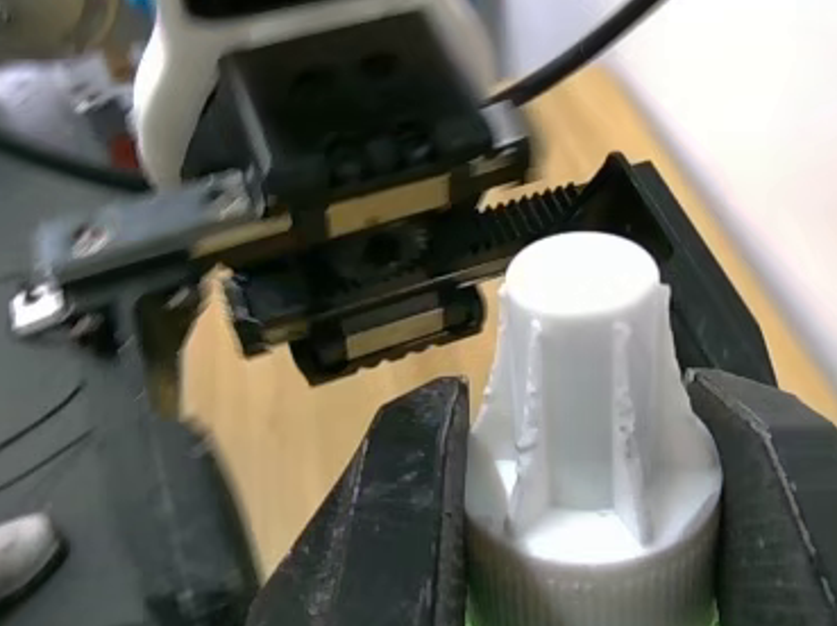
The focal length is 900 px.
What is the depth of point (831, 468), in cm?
7.5
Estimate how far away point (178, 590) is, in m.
0.10
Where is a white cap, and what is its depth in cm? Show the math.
Location: (593, 477)
Edge pixels: (468, 464), (717, 464)
Size in the image = 717 - 468 = 249 px
Actual size ≈ 2.4 cm
Distance from the camera = focal length × actual size / size in the image = 900 × 2.4 / 249 = 8.7 cm
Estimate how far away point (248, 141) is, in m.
0.13
